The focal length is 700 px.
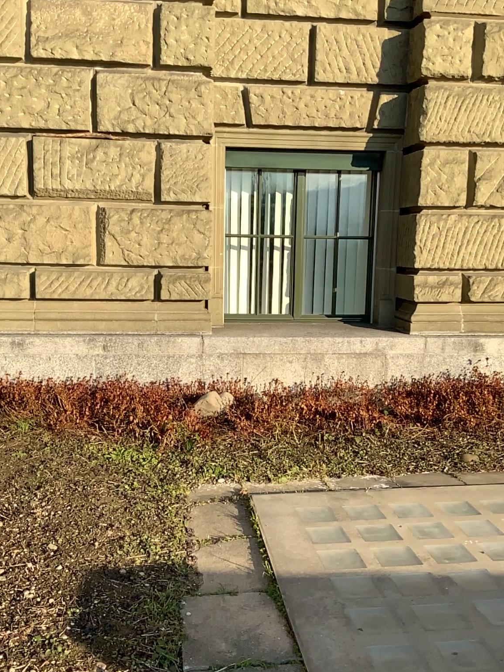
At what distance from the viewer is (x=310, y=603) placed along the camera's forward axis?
2689 mm

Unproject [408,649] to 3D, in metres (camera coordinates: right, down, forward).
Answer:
(0.53, 1.07, 2.39)

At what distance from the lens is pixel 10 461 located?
13.5 ft

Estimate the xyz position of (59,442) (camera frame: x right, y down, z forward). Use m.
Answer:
(-1.25, 0.70, 4.53)

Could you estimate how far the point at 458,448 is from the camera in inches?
180

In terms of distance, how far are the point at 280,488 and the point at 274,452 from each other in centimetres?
53

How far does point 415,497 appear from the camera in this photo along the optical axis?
12.5 feet

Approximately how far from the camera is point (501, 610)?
2.62 meters

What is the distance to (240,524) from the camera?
3.50 metres

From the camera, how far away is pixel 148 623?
255 centimetres

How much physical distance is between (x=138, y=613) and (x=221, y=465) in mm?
1775

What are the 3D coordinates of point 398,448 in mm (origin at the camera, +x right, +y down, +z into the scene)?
(963, 744, 4588)

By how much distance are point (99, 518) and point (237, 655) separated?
1.31m

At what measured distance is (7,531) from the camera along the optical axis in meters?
3.23

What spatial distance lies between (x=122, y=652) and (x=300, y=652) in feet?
1.98

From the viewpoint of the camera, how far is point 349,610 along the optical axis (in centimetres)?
264
